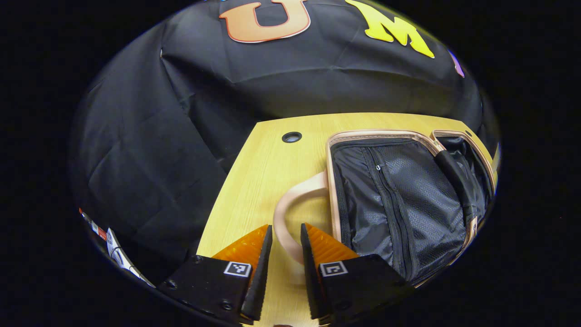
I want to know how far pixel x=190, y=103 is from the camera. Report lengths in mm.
378 mm.
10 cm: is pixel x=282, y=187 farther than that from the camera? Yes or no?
Yes.
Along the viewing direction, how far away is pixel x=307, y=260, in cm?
7.5 cm.
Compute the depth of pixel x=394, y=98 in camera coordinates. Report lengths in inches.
13.2 in.
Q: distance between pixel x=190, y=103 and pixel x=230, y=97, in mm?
160 mm.
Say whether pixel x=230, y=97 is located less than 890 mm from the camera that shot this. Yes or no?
Yes.
